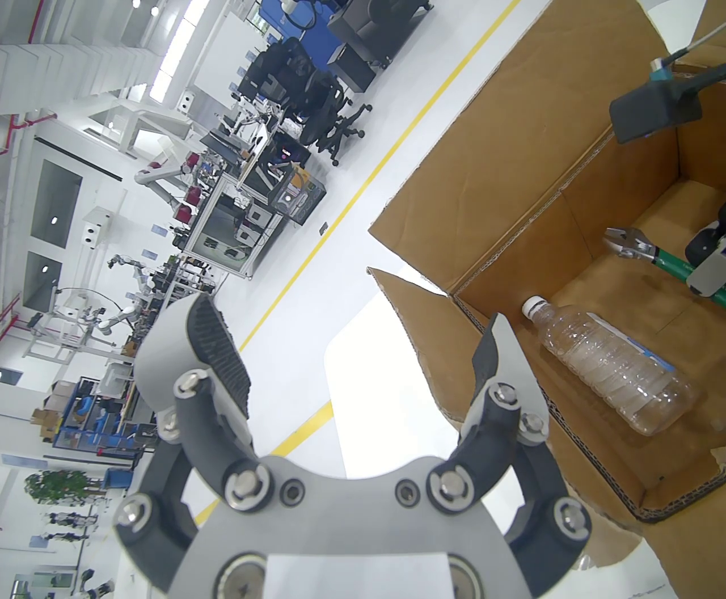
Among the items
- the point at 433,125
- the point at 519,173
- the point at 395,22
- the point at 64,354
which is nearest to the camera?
the point at 519,173

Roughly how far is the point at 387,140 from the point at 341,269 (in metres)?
1.18

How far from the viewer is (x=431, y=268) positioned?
34.3 cm

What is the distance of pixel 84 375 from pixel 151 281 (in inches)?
93.52

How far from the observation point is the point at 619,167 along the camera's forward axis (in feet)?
0.88

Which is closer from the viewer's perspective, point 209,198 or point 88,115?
point 209,198

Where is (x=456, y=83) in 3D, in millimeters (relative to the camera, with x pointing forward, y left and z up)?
(1793, -712, 1513)

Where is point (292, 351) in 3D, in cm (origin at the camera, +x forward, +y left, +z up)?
(211.2, 47.8, -38.6)

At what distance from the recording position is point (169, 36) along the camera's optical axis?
15.950ft

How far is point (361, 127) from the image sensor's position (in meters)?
2.75

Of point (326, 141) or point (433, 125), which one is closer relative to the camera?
point (433, 125)

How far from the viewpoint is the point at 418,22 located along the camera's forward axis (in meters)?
2.71

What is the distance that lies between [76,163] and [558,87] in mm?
7640

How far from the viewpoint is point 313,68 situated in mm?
2539

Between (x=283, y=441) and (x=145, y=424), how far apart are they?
163.38 inches

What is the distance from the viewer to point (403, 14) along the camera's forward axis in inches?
100.96

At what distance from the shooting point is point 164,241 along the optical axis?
581.1 cm
